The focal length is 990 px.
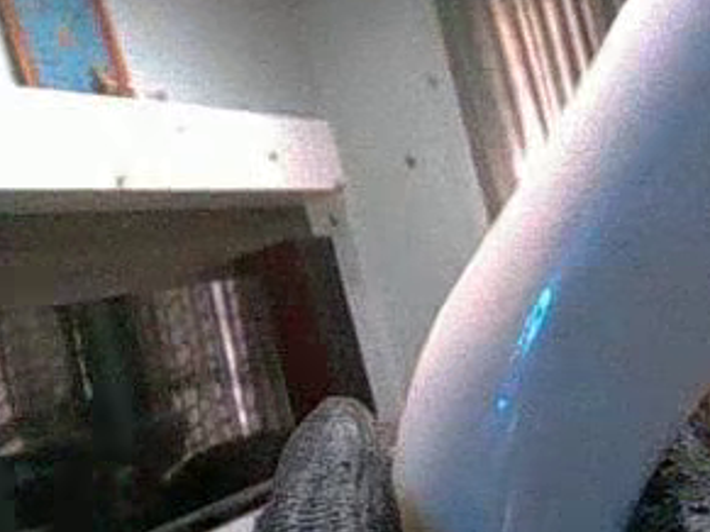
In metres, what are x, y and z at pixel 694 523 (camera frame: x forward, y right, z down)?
(0.071, 0.025, 0.019)

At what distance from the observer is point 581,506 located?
73 millimetres

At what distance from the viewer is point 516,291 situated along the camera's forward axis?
0.075 m

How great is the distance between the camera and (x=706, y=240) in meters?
0.072

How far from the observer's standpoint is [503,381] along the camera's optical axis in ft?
0.243

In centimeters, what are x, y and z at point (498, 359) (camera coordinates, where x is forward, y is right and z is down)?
(7.5, 1.1, 0.7)

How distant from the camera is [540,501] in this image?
73 mm

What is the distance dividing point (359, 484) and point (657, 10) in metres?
0.044

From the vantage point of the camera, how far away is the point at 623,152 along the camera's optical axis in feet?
0.241

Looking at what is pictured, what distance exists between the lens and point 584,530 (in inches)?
2.87

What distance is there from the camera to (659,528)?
0.073 meters
